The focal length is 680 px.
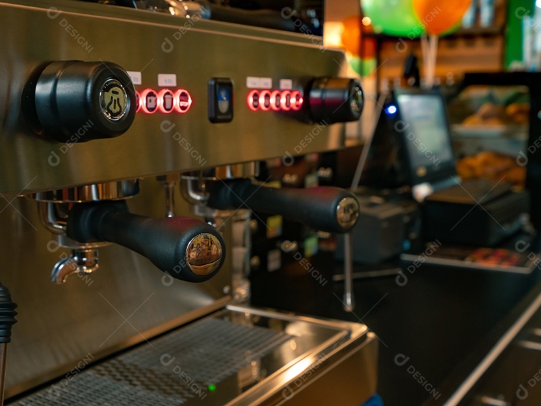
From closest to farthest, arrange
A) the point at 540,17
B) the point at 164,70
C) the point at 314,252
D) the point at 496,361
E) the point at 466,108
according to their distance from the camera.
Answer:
the point at 164,70 < the point at 496,361 < the point at 314,252 < the point at 466,108 < the point at 540,17

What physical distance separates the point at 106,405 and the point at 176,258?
0.27m

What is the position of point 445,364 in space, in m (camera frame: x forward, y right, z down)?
(1.14, 0.29, 0.27)

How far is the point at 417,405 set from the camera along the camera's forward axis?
3.33 ft

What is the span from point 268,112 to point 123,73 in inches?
11.9

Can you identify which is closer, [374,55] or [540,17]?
[540,17]

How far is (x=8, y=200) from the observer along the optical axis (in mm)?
743

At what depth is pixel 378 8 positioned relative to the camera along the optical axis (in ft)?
8.12

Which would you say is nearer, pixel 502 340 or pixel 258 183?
pixel 258 183

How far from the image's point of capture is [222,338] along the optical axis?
0.95 metres

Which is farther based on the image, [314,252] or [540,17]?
[540,17]

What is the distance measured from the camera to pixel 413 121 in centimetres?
190

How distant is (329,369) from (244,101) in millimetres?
351

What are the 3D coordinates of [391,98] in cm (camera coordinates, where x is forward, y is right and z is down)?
(189, 34, -29)

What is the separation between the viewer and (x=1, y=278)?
2.42ft

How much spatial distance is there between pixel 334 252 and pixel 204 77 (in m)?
1.07

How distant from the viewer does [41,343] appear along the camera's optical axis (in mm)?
788

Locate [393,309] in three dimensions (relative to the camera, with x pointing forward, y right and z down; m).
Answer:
(1.39, 0.25, 0.22)

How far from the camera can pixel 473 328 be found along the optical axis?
131cm

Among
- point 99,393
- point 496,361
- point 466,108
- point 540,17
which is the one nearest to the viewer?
point 99,393

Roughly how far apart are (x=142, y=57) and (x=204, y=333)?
0.47 meters

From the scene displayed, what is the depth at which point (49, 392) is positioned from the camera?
77 cm

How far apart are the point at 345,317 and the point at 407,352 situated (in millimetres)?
161
